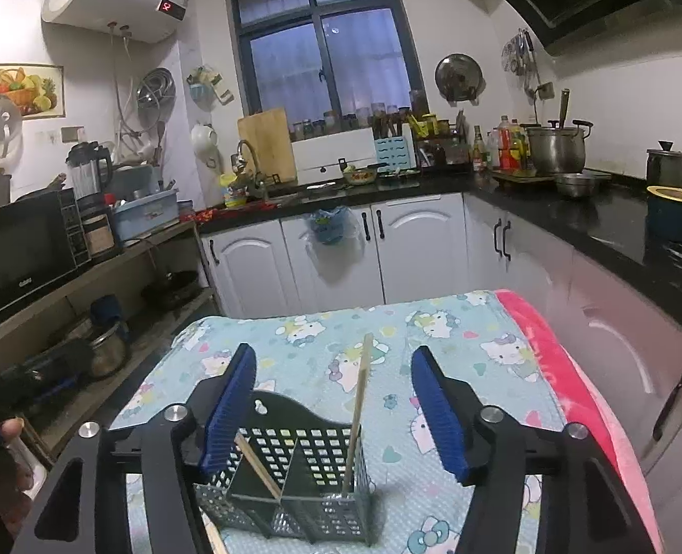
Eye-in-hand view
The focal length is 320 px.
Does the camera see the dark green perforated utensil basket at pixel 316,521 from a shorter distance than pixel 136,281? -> Yes.
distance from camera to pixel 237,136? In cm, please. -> 176.7 cm.
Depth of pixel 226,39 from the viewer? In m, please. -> 1.517 m.
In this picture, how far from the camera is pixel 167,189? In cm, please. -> 125.6 cm.
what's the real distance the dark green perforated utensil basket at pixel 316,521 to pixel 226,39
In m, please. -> 2.312 m.
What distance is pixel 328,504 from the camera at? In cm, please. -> 19.5 cm.
